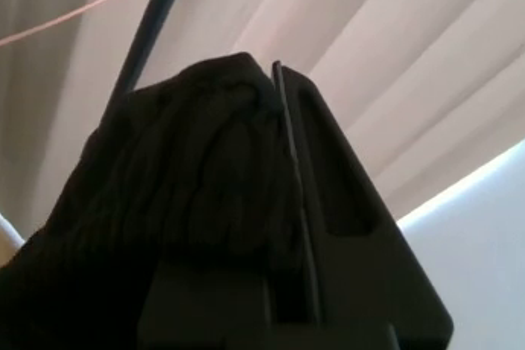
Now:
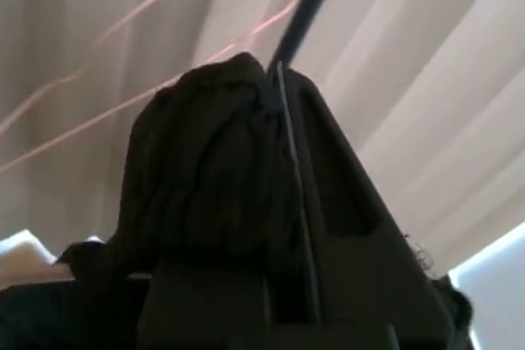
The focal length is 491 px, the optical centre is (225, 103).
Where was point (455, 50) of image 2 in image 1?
[365, 27]
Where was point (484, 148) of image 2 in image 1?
[391, 128]
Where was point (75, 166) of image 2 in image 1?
out of view
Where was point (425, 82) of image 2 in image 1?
[334, 58]
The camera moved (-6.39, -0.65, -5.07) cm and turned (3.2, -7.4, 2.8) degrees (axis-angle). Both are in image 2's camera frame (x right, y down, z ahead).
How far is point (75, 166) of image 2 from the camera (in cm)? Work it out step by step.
Match in image 1: out of view, so can't triangulate
Depth by eye ≈ 106.2 cm
